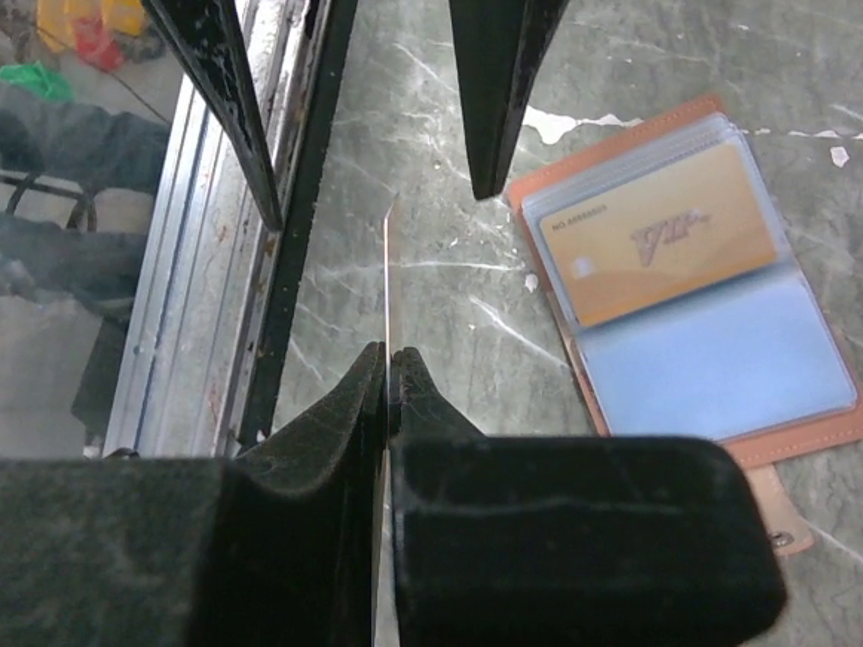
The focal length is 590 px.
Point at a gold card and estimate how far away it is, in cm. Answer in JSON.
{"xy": [682, 227], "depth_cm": 25.0}
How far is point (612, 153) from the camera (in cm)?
27.1
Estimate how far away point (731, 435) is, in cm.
24.4
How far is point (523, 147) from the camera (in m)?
0.302
